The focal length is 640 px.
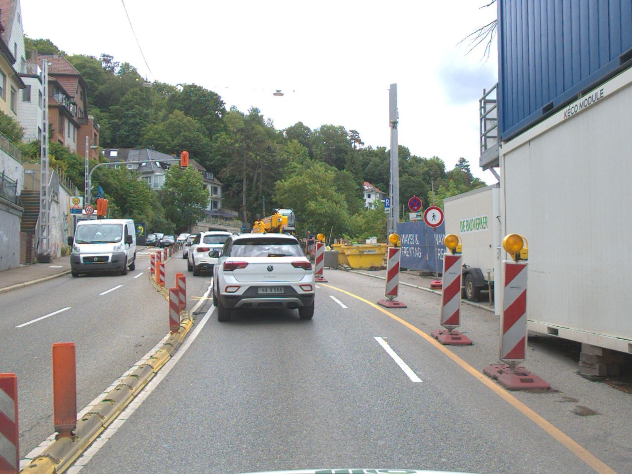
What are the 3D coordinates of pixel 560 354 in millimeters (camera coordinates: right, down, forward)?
(3293, 1505, 8510)

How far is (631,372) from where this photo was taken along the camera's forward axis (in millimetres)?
7383

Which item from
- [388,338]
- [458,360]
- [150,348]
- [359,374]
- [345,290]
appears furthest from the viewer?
[345,290]

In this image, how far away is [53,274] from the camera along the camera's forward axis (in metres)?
24.9

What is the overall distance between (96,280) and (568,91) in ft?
62.5

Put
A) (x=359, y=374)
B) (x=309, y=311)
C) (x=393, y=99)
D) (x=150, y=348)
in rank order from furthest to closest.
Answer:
(x=393, y=99), (x=309, y=311), (x=150, y=348), (x=359, y=374)

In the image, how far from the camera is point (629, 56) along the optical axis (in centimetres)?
651

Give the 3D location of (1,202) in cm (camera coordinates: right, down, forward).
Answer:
(-1156, -121, 2378)

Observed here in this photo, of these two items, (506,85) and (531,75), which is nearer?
(531,75)

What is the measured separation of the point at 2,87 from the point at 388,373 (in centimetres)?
4763

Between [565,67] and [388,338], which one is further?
[388,338]

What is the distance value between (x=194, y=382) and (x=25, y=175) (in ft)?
110

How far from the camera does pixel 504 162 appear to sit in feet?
33.3

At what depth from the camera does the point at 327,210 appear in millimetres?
70469

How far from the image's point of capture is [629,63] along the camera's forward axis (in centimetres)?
644

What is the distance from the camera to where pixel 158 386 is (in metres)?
6.60

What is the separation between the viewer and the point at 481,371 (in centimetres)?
731

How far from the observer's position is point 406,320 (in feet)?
38.6

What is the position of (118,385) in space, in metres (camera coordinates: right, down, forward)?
(-2.05, 1.47, 6.68)

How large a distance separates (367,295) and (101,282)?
10297 mm

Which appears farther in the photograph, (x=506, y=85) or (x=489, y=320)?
(x=489, y=320)

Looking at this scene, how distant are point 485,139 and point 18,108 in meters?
48.5

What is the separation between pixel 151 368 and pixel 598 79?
19.0 ft
